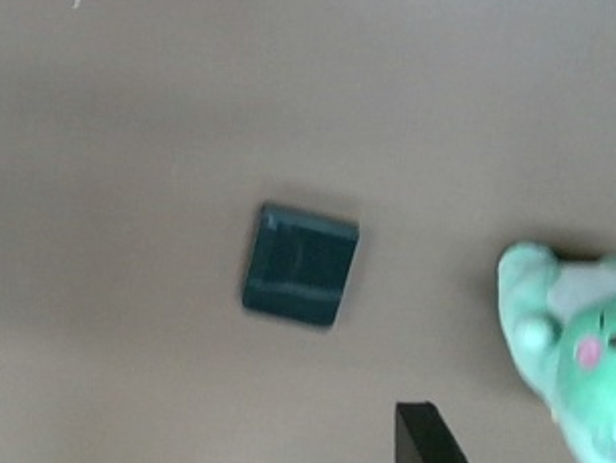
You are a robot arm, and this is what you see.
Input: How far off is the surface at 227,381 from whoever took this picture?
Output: approximately 634 mm
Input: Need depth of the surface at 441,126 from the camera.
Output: approximately 547 mm
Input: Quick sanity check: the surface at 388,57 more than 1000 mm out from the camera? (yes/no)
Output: no
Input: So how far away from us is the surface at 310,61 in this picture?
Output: approximately 531 mm
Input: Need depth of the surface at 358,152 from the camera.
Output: approximately 556 mm
